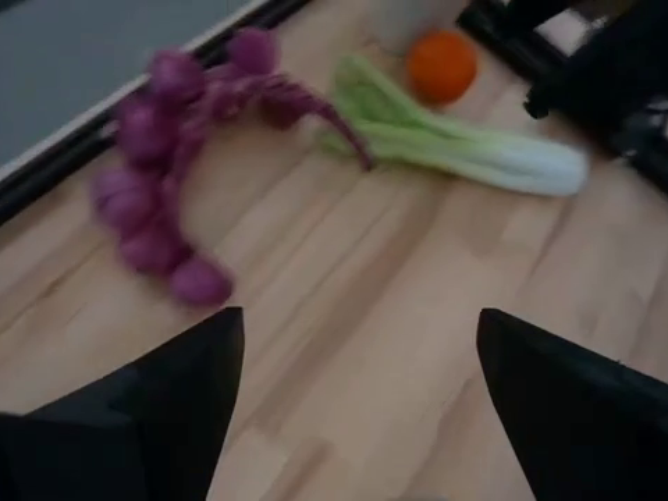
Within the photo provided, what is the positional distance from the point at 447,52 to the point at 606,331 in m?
0.346

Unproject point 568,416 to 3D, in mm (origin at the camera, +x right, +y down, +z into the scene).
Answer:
(39, 28, 75)

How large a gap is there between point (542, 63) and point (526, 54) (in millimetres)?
23

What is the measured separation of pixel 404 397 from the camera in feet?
1.296

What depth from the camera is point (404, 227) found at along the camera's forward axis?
0.457m

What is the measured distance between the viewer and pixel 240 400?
14.05 inches

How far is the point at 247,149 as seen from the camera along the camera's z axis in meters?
0.438

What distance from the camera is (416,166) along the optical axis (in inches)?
19.29

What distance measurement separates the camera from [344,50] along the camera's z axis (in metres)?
0.522

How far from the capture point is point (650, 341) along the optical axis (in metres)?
0.496

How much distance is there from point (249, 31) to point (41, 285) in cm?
27.9

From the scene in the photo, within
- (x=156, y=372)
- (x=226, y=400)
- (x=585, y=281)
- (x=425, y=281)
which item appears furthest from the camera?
(x=585, y=281)

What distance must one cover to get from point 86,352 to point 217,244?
5.24 inches

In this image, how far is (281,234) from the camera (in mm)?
417

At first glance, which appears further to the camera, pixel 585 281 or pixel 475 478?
pixel 585 281

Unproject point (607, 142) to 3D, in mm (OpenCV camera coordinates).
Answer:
(347, -137, 573)

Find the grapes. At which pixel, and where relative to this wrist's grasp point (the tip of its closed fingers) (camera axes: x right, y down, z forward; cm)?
[166,195], offset (-13.8, -6.2, 23.7)

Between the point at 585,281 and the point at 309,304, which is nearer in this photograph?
the point at 309,304
